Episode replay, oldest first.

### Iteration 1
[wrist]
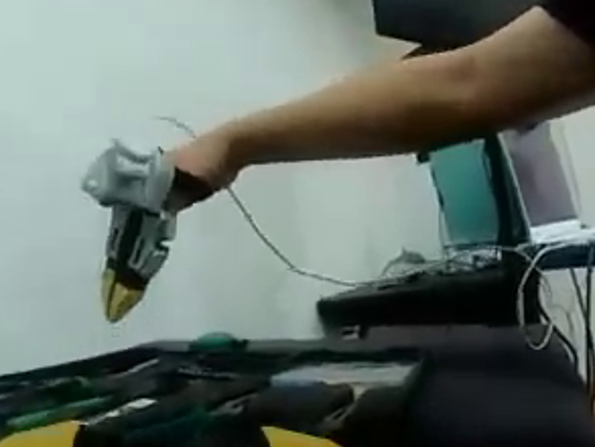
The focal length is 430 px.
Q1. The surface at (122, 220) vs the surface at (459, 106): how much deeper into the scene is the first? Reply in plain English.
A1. Something like 3.2 in.


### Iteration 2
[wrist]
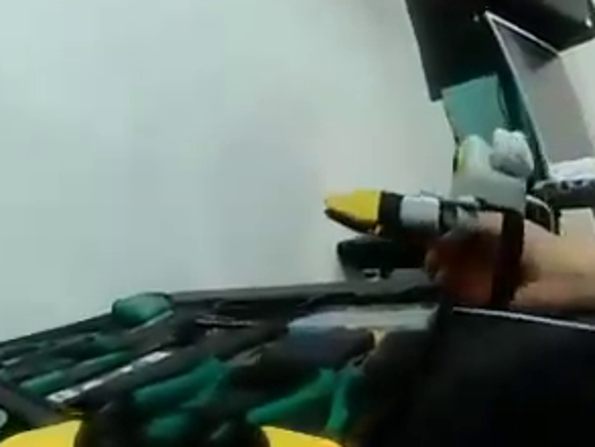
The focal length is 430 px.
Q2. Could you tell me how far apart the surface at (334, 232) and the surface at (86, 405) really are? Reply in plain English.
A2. About 47.6 in.

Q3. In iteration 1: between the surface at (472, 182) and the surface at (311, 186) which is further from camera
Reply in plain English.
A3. The surface at (311, 186) is further.

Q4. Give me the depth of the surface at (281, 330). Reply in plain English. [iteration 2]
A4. Maybe 13.3 in.


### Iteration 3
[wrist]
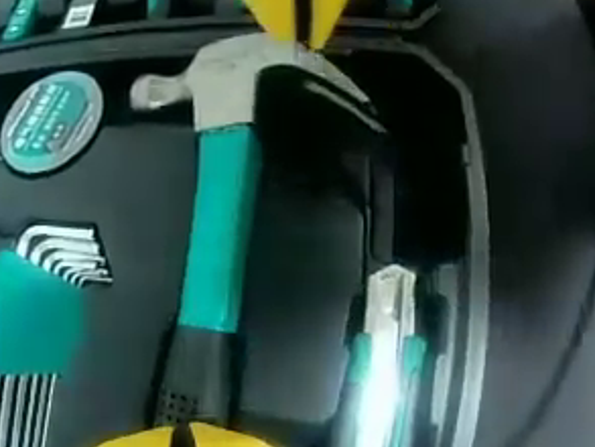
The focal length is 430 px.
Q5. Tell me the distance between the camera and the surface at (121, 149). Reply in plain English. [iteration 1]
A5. 14.6 in.

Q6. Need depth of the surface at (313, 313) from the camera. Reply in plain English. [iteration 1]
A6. Close to 53.7 in.

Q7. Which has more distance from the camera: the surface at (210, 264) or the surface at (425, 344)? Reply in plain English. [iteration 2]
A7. The surface at (210, 264) is further.

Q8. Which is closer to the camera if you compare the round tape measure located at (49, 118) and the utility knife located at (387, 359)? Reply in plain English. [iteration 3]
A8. The nearer one is the utility knife.

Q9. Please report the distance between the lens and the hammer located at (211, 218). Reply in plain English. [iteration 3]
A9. Roughly 5.4 in.

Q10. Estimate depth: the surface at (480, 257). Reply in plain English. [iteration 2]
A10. That's 14.1 in.

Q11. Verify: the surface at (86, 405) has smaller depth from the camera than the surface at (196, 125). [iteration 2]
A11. Yes

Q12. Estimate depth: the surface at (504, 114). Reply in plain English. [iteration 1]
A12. It's about 13.8 in away.

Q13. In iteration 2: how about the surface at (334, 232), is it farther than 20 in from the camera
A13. Yes

